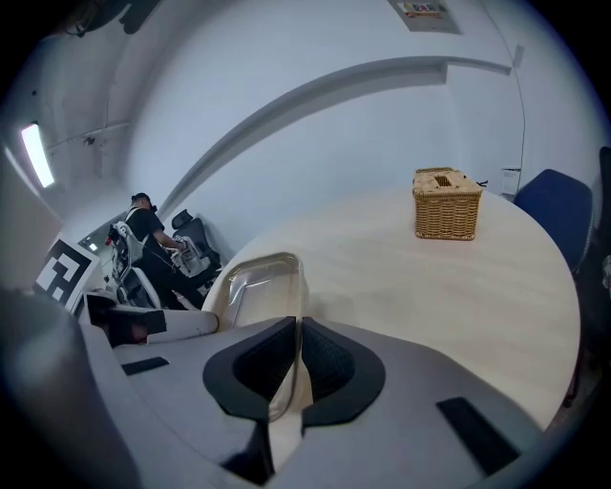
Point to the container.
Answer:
[254, 287]

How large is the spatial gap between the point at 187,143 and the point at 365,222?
1671 mm

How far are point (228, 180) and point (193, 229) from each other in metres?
0.801

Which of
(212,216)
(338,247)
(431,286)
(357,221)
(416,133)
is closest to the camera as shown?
(431,286)

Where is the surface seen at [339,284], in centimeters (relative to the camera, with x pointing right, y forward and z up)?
(6.4, 25.6, -7.4)

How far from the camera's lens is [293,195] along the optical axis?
1.187m

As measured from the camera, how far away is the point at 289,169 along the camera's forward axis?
1075 millimetres

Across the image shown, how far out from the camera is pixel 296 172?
1075 millimetres

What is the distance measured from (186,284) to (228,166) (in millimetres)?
1215

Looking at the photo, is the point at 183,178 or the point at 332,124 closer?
the point at 332,124

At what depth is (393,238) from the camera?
29.8 cm

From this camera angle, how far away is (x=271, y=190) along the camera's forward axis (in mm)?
1210

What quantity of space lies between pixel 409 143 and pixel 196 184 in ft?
6.808

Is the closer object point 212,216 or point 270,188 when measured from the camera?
point 270,188

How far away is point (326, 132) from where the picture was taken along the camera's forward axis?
0.864 m

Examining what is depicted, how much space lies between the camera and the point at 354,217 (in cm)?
47.5

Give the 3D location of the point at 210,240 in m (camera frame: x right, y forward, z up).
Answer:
(-1.310, 1.798, 0.051)

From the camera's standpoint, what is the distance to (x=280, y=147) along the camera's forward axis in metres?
0.997
